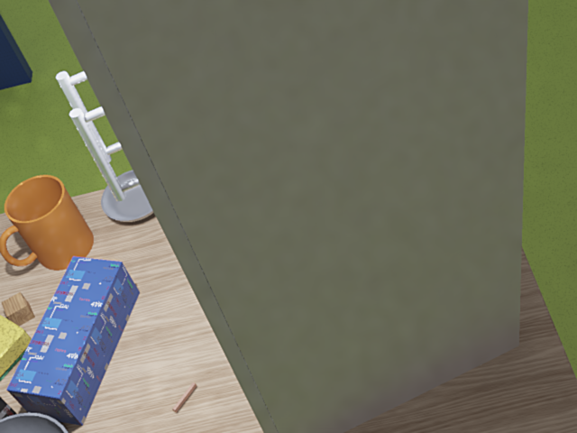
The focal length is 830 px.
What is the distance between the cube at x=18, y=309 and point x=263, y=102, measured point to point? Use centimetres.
67.5
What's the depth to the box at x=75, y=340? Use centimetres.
100.5
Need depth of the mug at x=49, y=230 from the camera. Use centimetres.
111.9
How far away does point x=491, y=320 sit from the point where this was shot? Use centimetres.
90.0
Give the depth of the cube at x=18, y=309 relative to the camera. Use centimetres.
111.2
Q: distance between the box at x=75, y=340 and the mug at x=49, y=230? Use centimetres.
18.5
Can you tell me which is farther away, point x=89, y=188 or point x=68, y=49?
point x=68, y=49
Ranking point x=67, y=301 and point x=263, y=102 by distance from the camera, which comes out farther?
point x=67, y=301
